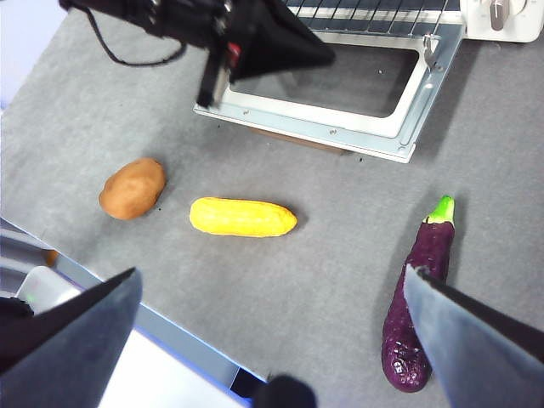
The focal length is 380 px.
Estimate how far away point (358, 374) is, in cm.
35.6
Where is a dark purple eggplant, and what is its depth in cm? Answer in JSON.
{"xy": [399, 316], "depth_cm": 32.8}
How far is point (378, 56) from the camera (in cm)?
47.4
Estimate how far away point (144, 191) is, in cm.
49.9
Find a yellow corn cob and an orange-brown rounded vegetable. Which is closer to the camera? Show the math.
Yellow corn cob: at (242, 217), depth: about 42.1 cm
Orange-brown rounded vegetable: at (132, 189), depth: about 49.4 cm
Compare the depths: 42.1 < 49.4
Closer to the camera: yellow corn cob
